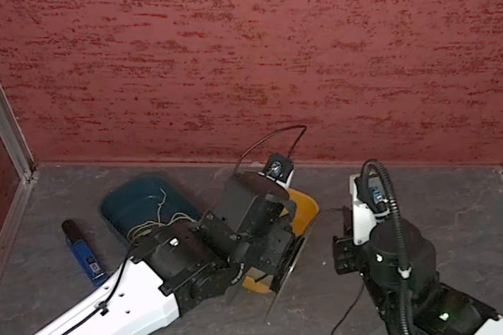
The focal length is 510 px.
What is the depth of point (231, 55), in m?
1.03
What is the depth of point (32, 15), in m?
0.97
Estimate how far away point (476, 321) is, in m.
0.55
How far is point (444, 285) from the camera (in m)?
0.61
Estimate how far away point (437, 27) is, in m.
0.98
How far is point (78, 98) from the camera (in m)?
1.12
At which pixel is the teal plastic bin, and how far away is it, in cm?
(137, 204), 114.9 cm
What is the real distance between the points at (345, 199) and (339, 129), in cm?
16.1
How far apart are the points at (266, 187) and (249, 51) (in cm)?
55.7
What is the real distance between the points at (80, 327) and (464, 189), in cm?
100.9
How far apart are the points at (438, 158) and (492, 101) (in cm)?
19.0
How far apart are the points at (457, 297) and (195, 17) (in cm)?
69.1
